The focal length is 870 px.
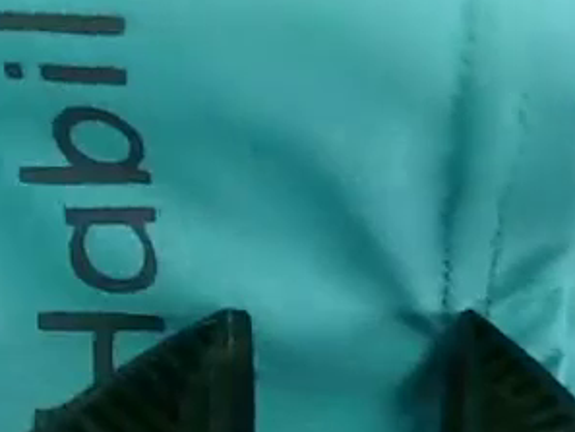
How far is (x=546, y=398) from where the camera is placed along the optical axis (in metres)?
0.11

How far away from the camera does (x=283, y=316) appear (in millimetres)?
140

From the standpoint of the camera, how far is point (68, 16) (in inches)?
5.32

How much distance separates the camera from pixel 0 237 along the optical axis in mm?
142

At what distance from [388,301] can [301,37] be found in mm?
44

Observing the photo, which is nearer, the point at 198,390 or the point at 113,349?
the point at 198,390

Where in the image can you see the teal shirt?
(148, 99)

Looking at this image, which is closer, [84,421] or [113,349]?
[84,421]

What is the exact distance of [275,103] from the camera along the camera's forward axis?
0.13 metres

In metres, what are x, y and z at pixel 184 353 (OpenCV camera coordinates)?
(-0.014, 0.019, 0.123)

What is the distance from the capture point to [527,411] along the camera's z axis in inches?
4.27

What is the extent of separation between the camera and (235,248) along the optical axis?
14.0cm

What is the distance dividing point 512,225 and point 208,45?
5.6 cm

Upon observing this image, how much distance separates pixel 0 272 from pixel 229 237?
3.8 cm

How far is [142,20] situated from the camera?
5.29 inches

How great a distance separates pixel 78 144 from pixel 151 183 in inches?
0.51

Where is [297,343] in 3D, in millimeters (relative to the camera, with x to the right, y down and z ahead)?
(2, 21, 140)
